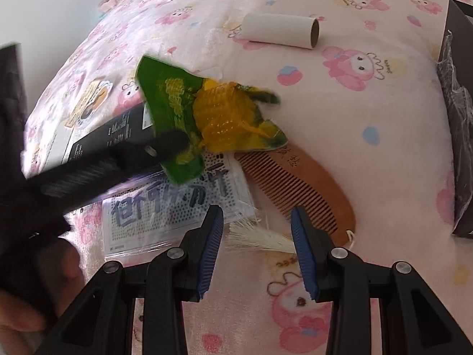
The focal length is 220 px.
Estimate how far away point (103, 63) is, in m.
0.38
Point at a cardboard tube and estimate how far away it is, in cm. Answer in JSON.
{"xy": [280, 29], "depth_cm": 24.6}
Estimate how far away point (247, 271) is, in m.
0.15
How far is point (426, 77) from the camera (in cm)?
19.6
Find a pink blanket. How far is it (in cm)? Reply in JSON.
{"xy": [384, 108], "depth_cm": 18.6}
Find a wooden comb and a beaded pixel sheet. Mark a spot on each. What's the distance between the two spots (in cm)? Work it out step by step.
Wooden comb: pixel (295, 184), depth ≈ 17.4 cm
Beaded pixel sheet: pixel (173, 199), depth ≈ 19.2 cm
Offset across the image ≈ 10.9 cm
Depth offset = 19.2 − 17.4 = 1.8 cm
Distance = √(offset across the image² + depth offset²) = √(10.9² + 1.8²) = 11.0 cm
